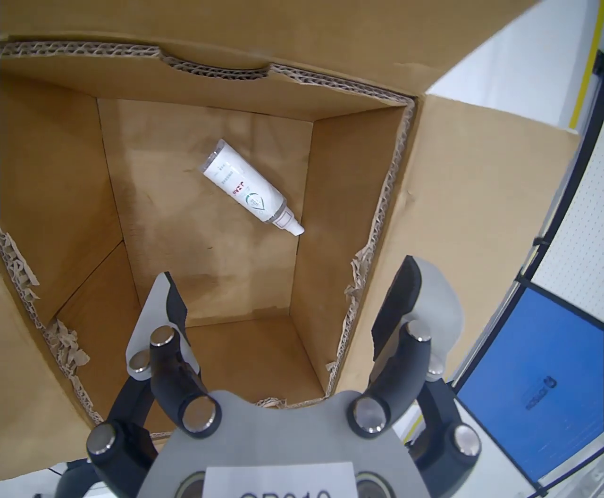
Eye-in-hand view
The extra depth of the spot at (472, 419) over the spot at (518, 117) is 205.7 cm.
The direct distance between the spot at (475, 129) and the box near (454, 179) works out to 3.2 cm.
The distance between the lens and the box near (454, 179) is 14.9 cm.
A string stretched from the spot at (446, 461) to the spot at (85, 350) would measure 24.3 cm.
Measured from the camera, the spot at (85, 350) is 17.8 cm away.
Relative to the camera, the spot at (446, 461) sits at a depth of 6.0 cm.
The nearer to the camera, of the spot at (113, 85) and the spot at (508, 299), is the spot at (113, 85).
